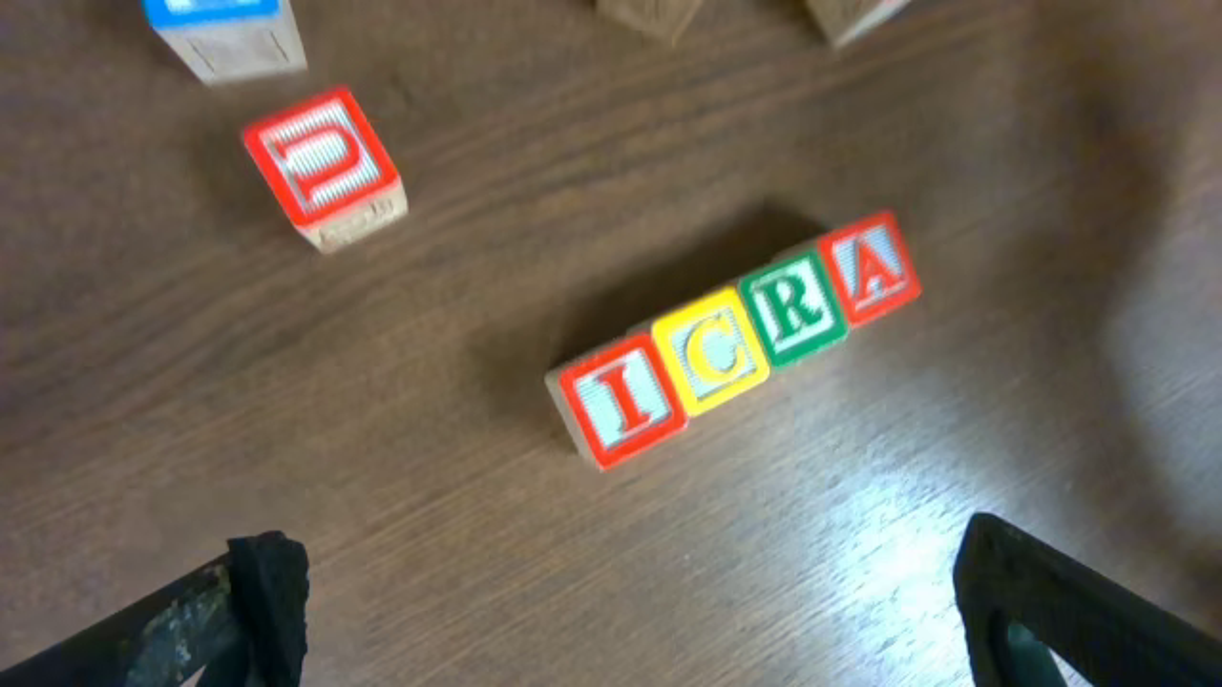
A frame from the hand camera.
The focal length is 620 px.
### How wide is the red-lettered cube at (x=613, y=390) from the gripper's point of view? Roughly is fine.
Roughly 3 cm.

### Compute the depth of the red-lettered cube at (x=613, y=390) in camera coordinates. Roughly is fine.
Roughly 18 cm.

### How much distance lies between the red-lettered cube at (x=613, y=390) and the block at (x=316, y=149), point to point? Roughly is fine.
Roughly 10 cm.

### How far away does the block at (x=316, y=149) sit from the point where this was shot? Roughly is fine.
Roughly 16 cm.

